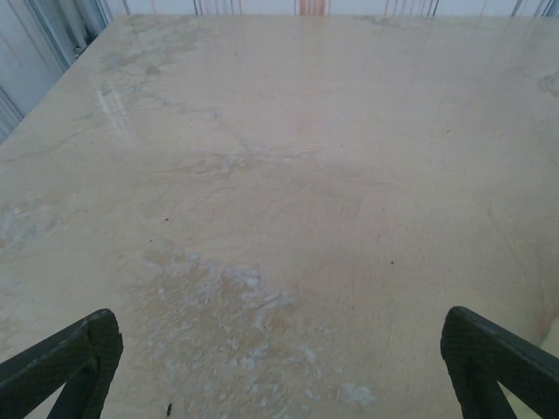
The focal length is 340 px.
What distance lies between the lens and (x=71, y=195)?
0.769 feet

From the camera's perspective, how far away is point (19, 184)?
9.56 inches

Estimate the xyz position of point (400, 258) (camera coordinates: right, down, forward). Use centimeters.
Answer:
(7.2, 3.0, 19.7)

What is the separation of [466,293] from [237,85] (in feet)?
0.82

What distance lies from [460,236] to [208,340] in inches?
6.19

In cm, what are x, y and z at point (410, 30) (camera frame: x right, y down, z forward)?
(14.9, -19.6, 37.2)

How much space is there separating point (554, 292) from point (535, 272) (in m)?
0.01

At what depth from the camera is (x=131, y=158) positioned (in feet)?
0.84

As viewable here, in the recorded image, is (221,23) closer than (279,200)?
No

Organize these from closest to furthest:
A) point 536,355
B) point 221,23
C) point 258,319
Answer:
point 536,355 < point 258,319 < point 221,23

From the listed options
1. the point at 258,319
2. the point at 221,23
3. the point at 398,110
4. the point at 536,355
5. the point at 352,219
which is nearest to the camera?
the point at 536,355

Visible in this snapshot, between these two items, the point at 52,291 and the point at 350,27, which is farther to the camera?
the point at 350,27

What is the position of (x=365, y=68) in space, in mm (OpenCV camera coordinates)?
(86, -134, 326)

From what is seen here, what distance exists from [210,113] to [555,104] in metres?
0.29

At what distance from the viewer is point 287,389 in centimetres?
15.5

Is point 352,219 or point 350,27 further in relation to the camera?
point 350,27

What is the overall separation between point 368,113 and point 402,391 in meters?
0.21

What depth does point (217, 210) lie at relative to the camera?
22.2 centimetres

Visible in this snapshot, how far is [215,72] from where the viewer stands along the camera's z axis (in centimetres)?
33.2

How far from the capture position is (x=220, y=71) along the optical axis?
0.33 metres

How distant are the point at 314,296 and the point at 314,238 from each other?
1.47 inches

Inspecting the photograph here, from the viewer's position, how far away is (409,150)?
25.3 cm

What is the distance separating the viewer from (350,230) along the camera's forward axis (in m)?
0.21
